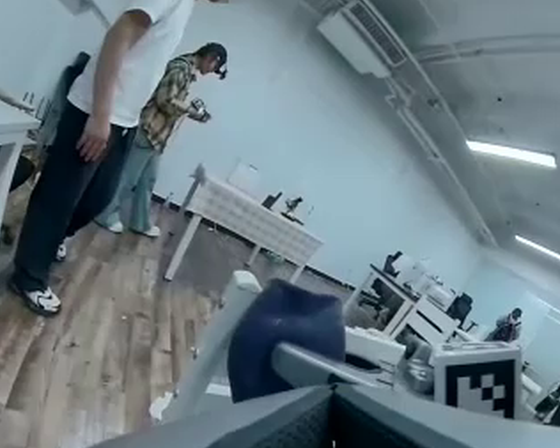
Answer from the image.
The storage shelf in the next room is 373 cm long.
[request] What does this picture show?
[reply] It shows a tilted view of a workroom with people standing near white tables, and a dark blue object close to the camera.
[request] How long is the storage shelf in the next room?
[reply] The storage shelf in the next room is 373 cm long.
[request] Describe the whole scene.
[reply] The view is tilted and shows a room with a wood-look floor, pale walls and bright ceiling lights. Two people stand on the left, one in a white top and dark trousers and the other in a plaid shirt and a dark cap, while another person is far off on the right. White tables with various items on them run along the room, and a dark blue object and a black-and-white square marker are near the camera.
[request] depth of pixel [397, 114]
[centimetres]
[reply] Approx. 345 centimetres
